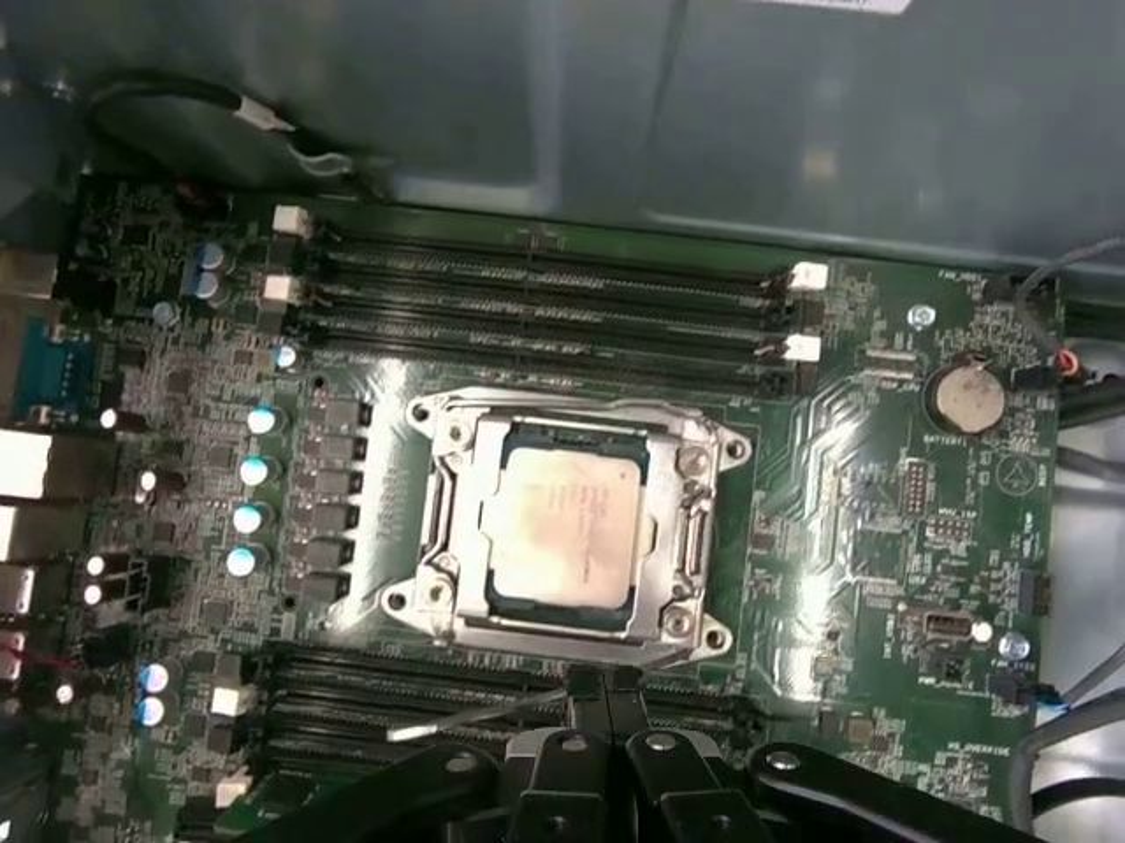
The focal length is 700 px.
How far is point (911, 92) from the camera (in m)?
0.13
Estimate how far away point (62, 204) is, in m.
0.20
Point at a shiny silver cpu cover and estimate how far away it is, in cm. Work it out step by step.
Location: (681, 525)
Edge pixels: (427, 513), (708, 540)
Span in pixels = √((708 - 427)² + (540 - 513)²) = 282 px
True span ≈ 8.1 cm
Distance from the camera = focal length · true span / span in pixels = 700 · 8.1 / 282 = 20.1 cm
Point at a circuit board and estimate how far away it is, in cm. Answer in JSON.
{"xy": [844, 508], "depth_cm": 20.6}
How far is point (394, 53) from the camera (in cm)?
14.1
